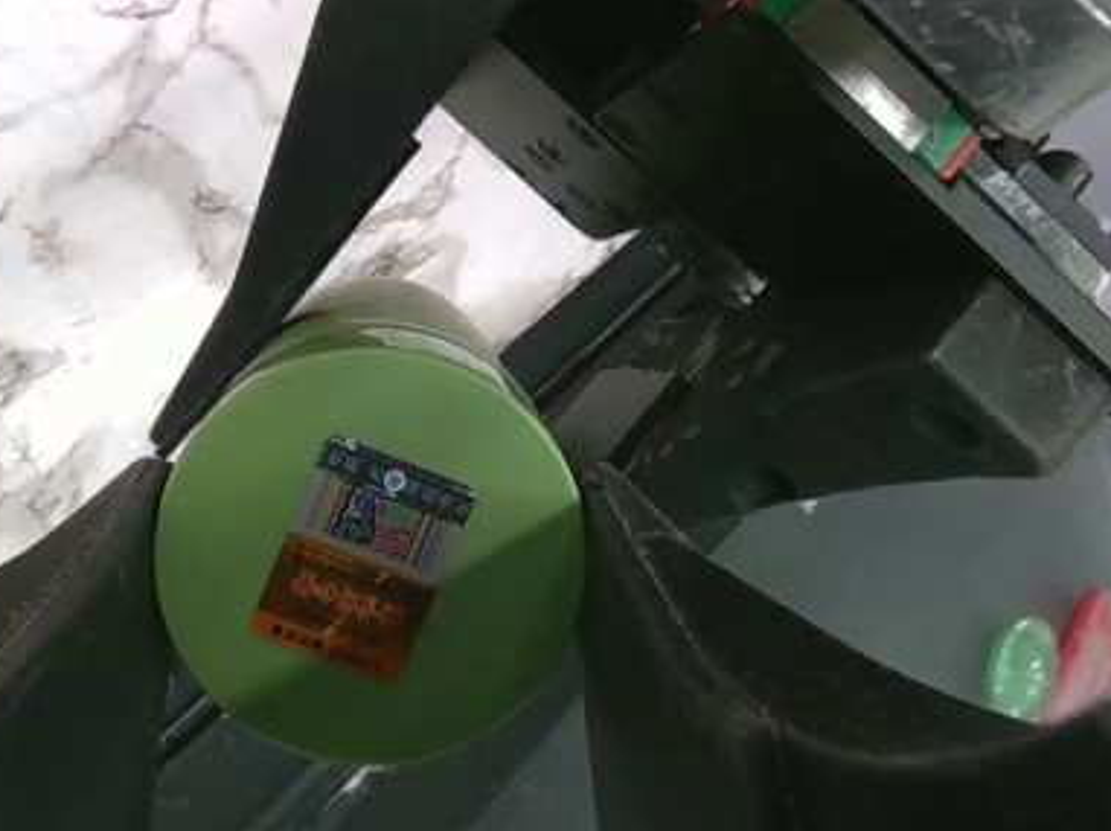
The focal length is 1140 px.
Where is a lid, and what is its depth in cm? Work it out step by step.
Pixel: (373, 518)
Edges: (370, 344), (370, 762)
Apparent size = 762 - 344 = 418 px
True size ~ 4.8 cm
Depth = focal length * true size / apparent size = 1140 * 4.8 / 418 = 13.1 cm
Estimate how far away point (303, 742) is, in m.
0.130
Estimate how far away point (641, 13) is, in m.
0.151
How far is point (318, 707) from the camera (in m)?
0.129
